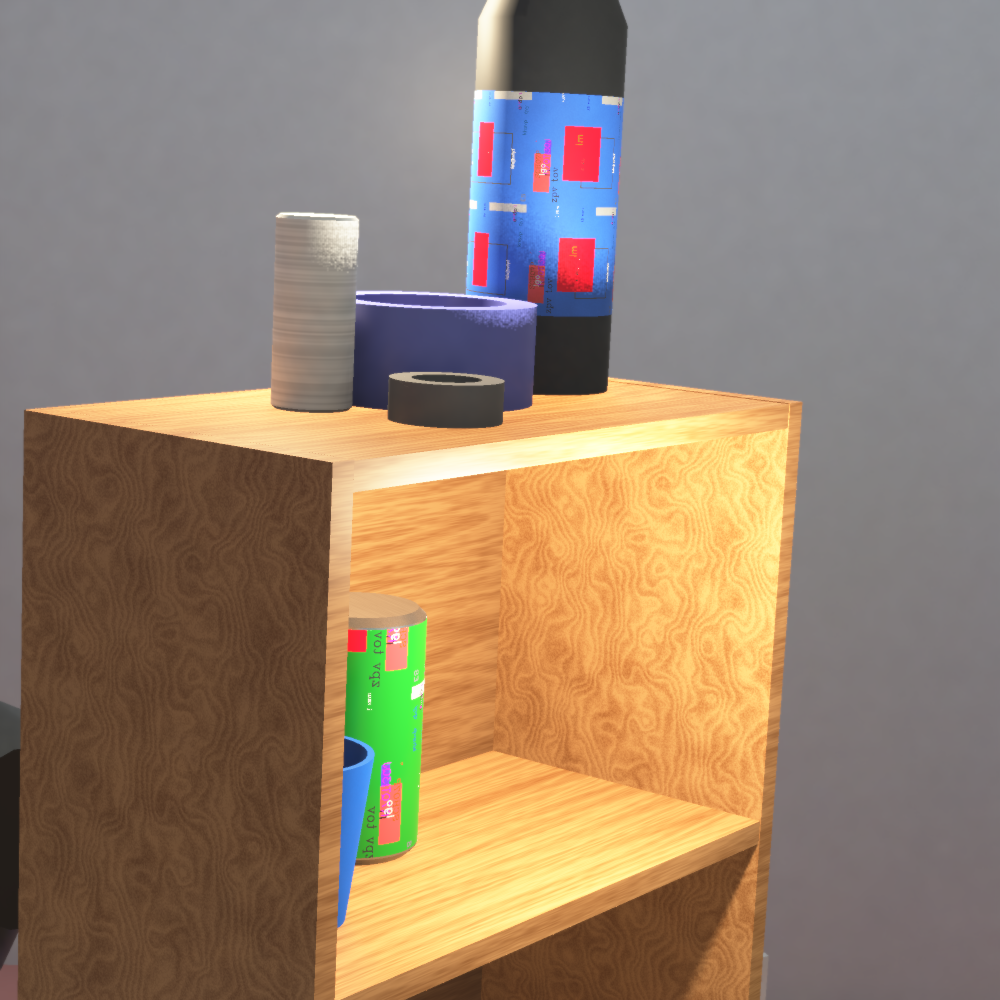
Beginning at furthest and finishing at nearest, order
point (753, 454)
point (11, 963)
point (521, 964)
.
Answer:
point (11, 963) > point (521, 964) > point (753, 454)

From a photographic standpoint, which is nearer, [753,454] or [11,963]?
[753,454]

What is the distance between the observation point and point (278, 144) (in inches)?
156.08

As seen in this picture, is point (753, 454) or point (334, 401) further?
point (753, 454)

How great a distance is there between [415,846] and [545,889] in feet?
0.273

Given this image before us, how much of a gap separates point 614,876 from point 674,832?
0.080m

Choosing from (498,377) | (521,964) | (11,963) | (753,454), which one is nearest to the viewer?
(498,377)

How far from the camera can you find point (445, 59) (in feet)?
12.920

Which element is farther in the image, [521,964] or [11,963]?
[11,963]

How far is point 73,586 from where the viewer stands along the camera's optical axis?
913 millimetres

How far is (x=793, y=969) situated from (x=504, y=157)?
340.1 centimetres

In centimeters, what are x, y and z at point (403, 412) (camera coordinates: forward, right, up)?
(93.8, -4.3, 3.9)

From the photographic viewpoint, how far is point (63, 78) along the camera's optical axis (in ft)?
12.946

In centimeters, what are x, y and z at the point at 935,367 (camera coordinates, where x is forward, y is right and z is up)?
(402.9, 82.5, 25.1)

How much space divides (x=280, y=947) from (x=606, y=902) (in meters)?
0.209

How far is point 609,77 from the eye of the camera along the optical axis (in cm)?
106.1

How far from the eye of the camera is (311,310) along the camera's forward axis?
3.125ft

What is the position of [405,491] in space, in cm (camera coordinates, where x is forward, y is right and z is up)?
(113.5, -5.0, 0.5)

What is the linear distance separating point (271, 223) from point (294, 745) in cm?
322.5

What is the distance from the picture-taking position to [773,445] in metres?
1.095

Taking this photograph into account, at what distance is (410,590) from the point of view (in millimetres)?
1149

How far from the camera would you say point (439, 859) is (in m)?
1.038

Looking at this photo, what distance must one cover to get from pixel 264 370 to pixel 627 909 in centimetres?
293.7
